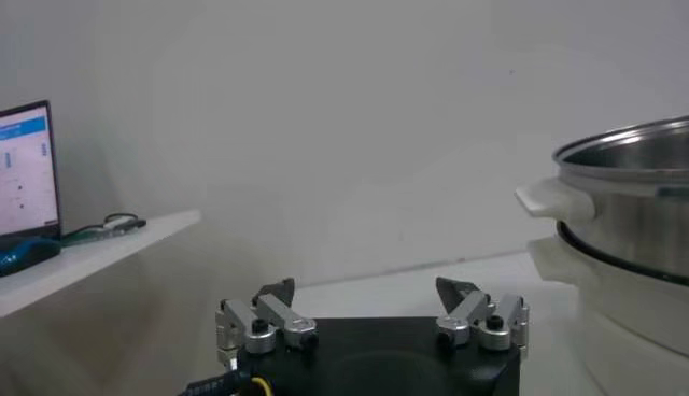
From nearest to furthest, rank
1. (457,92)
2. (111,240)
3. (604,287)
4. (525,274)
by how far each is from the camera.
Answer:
1. (604,287)
2. (111,240)
3. (525,274)
4. (457,92)

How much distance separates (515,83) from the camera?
0.600m

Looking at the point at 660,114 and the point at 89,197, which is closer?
the point at 660,114

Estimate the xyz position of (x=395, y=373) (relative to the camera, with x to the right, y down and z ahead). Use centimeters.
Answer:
(1.8, 6.5, 13.2)

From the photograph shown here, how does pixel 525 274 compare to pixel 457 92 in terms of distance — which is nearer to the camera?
pixel 525 274

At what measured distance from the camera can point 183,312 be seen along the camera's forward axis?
77.3cm

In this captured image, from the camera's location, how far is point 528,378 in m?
0.366

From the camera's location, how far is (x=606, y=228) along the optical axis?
0.867 feet

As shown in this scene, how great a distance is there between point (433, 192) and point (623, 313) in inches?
15.94

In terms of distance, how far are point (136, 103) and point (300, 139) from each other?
33.9cm

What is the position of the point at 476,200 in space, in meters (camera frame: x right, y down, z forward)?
(0.237, -0.001, 0.652)

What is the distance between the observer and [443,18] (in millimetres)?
592

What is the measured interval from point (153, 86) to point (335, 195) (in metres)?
0.411

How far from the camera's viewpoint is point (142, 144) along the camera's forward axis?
2.320ft

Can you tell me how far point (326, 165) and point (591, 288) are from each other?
0.470 m

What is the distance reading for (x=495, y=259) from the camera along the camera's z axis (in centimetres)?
64.9

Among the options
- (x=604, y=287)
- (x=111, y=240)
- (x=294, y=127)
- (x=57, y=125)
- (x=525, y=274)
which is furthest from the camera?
(x=57, y=125)

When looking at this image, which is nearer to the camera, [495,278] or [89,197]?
[495,278]

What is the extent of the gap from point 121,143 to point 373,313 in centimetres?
60.1

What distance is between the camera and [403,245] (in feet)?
2.250

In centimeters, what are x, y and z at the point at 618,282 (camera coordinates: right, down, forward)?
(20.1, 6.0, 26.0)

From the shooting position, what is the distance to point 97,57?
682mm

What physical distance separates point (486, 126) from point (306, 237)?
39.3cm
